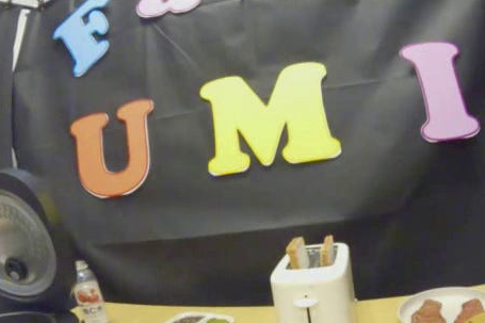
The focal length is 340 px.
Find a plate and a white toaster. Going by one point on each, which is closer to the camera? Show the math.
Plate: pixel (453, 294), depth ≈ 61.3 cm
White toaster: pixel (311, 292), depth ≈ 50.5 cm
Comparison: 50.5 < 61.3
Answer: white toaster
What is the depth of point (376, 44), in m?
0.793
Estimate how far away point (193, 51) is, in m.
0.874
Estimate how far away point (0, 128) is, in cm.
87.4
